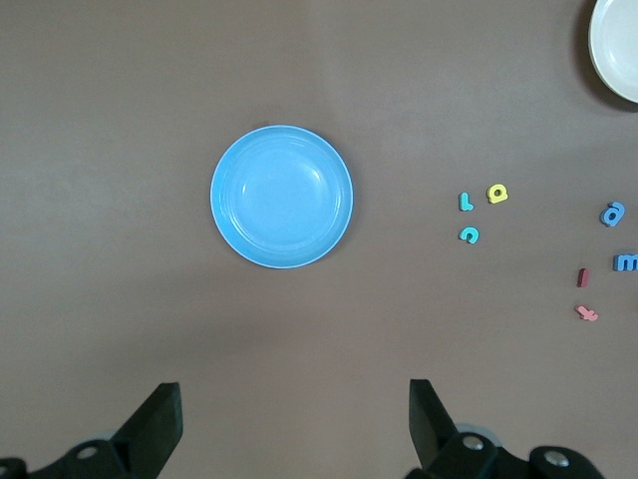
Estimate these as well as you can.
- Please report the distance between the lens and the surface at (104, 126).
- Roughly 54.2 cm from the viewpoint.
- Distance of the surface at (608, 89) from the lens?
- About 53.7 cm.
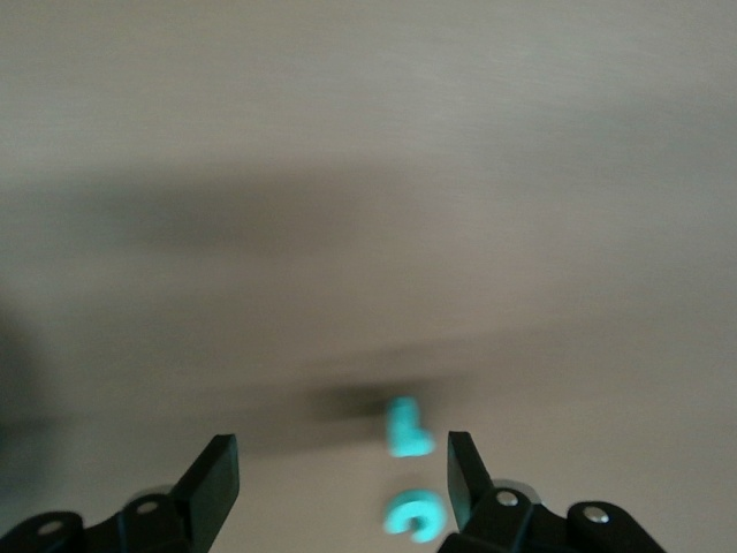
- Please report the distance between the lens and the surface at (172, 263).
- Roughly 16.7 cm from the viewpoint.
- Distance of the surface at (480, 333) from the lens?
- About 18.6 cm.
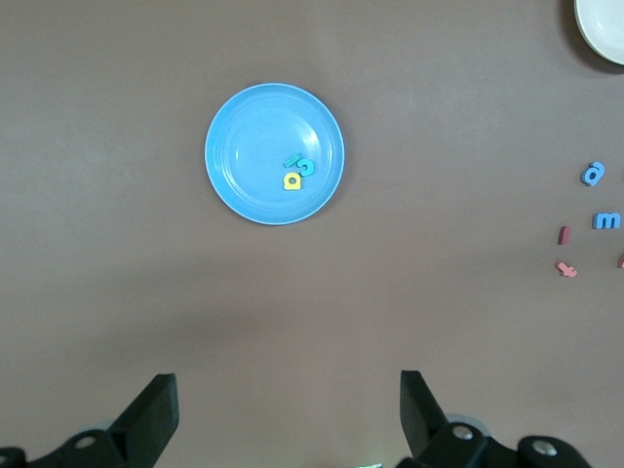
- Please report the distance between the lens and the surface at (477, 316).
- Roughly 60.8 cm from the viewpoint.
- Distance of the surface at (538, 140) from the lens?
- About 56.2 cm.
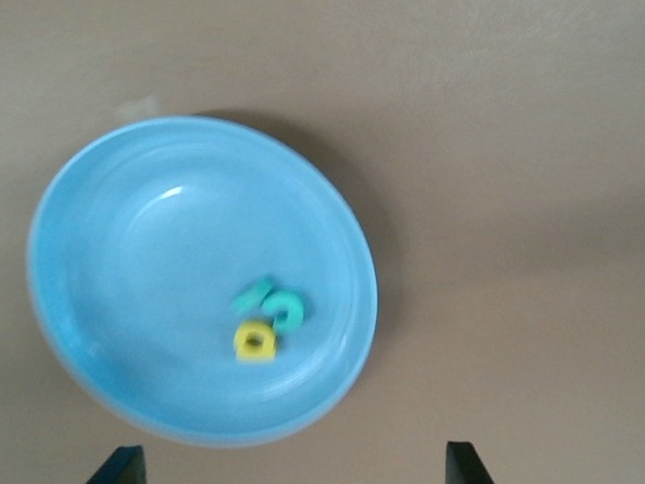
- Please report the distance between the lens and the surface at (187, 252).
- Roughly 29.7 cm from the viewpoint.
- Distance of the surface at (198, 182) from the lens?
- About 28.1 cm.
